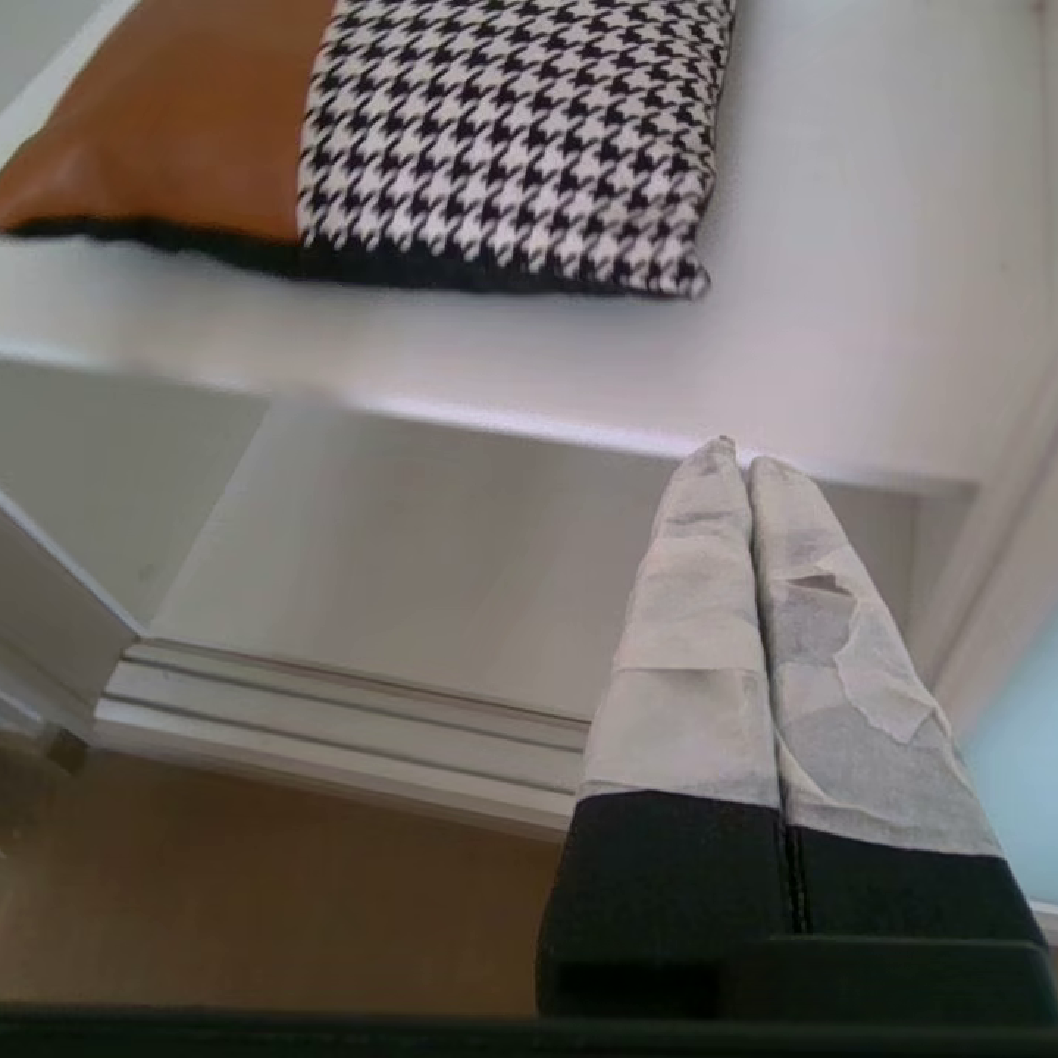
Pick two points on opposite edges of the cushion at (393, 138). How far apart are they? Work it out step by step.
Actual span ≈ 40.3 cm
Edges: (44, 126), (713, 149)
Span in pixels = √((713 − 44)² + (149 − 126)²) = 669 px
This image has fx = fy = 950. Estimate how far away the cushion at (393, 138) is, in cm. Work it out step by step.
Distance from the camera = focal length × actual span ÷ span in pixels = 950 × 40.3 ÷ 669 = 57.2 cm
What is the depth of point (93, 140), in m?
0.54
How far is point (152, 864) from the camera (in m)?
0.98
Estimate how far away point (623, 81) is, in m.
0.55
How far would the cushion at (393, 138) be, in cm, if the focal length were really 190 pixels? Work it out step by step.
Distance from the camera = focal length × actual span ÷ span in pixels = 190 × 40.3 ÷ 669 = 11.4 cm
